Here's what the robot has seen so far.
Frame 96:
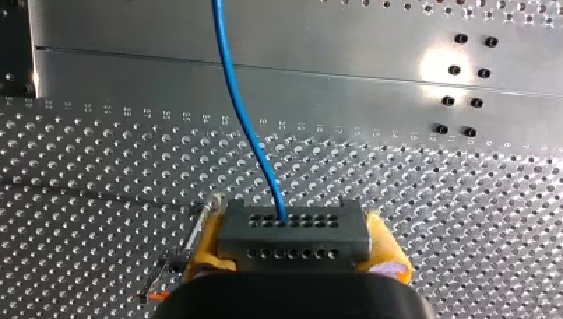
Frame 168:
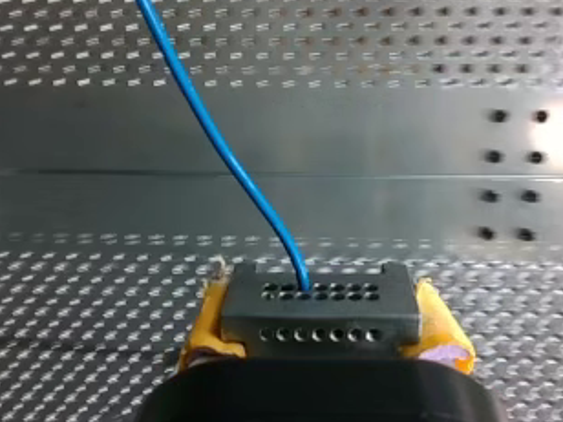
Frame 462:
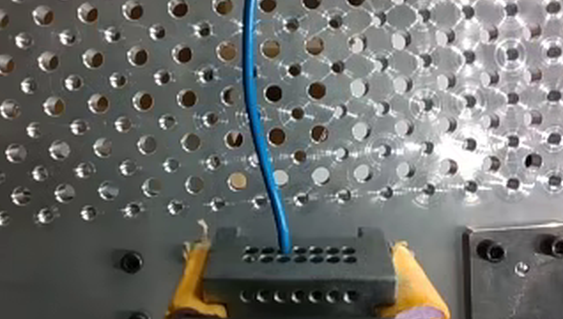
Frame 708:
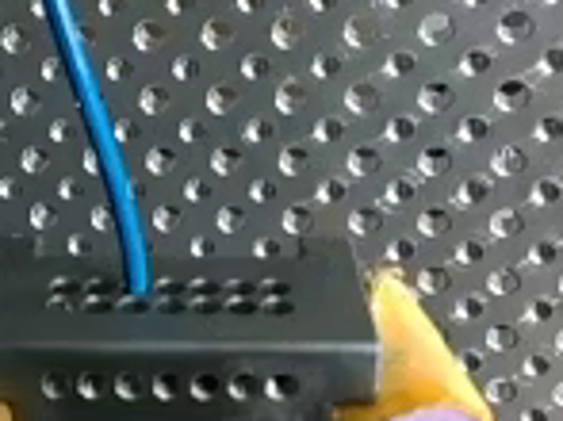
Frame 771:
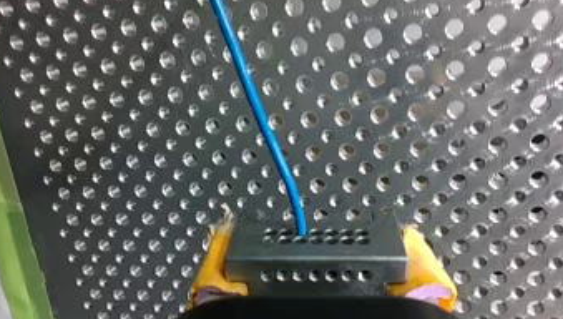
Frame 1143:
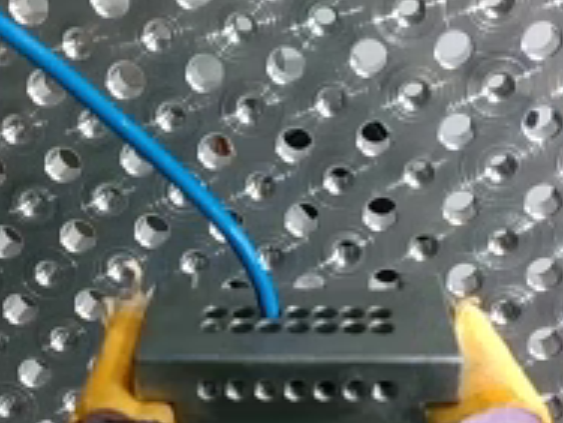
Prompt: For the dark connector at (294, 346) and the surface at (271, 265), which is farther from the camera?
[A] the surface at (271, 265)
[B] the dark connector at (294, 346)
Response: [A] the surface at (271, 265)

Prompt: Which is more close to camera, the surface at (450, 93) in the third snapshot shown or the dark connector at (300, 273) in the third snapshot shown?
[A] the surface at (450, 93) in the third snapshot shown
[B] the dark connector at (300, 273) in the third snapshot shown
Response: [B] the dark connector at (300, 273) in the third snapshot shown

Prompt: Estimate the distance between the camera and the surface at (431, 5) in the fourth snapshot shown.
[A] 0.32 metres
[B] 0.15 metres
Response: [A] 0.32 metres

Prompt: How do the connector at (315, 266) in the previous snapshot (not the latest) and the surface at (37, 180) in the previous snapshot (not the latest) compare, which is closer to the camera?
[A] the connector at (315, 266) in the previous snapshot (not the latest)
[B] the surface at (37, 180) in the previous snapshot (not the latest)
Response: [A] the connector at (315, 266) in the previous snapshot (not the latest)

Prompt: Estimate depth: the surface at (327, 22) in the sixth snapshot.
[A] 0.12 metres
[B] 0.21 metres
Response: [B] 0.21 metres

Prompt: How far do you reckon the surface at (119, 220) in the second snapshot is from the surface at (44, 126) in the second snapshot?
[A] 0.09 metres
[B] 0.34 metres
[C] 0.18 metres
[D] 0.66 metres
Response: [A] 0.09 metres

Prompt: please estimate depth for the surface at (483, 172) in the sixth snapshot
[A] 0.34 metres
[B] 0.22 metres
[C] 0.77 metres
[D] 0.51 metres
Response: [B] 0.22 metres

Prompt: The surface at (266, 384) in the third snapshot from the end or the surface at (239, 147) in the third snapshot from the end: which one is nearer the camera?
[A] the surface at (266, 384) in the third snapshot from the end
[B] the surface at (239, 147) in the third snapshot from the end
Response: [A] the surface at (266, 384) in the third snapshot from the end

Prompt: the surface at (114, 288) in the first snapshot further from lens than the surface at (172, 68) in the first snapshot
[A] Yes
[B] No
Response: [A] Yes

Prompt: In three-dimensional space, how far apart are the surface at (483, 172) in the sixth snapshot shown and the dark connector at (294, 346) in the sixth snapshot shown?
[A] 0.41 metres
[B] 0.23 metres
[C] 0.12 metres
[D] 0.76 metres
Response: [C] 0.12 metres

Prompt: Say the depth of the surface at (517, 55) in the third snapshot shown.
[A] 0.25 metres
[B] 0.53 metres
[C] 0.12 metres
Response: [A] 0.25 metres

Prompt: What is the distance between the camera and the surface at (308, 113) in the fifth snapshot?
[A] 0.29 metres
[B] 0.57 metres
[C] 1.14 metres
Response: [A] 0.29 metres

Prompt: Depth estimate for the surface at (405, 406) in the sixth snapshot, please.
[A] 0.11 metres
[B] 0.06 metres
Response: [A] 0.11 metres

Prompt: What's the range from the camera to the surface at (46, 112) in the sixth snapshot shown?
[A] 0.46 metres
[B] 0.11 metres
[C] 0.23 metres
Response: [C] 0.23 metres

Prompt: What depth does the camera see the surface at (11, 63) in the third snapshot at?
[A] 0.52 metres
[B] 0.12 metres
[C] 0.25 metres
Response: [C] 0.25 metres

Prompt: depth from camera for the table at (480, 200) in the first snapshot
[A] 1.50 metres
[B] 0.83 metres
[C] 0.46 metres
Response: [C] 0.46 metres

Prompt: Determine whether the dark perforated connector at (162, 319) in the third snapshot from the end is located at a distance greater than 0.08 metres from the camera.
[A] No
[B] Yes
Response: [B] Yes

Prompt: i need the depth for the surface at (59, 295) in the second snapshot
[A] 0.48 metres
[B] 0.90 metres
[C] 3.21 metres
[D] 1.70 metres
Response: [A] 0.48 metres

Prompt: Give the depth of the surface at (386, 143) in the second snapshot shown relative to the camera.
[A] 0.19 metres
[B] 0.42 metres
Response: [B] 0.42 metres

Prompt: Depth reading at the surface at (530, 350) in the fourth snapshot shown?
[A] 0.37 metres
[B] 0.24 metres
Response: [A] 0.37 metres

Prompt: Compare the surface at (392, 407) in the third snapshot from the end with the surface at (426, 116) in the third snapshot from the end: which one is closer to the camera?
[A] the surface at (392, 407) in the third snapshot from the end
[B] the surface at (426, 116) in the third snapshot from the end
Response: [A] the surface at (392, 407) in the third snapshot from the end

